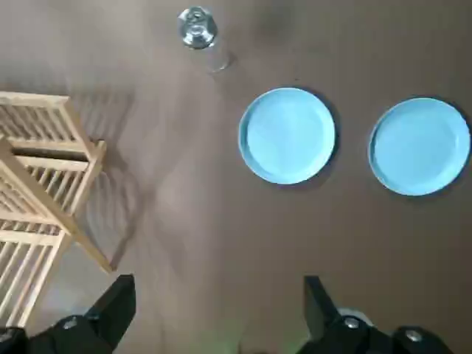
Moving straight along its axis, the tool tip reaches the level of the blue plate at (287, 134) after 0.425 metres.
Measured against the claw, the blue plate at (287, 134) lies right.
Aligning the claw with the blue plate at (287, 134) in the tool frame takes 0.108 metres to the right and 0.093 metres up.
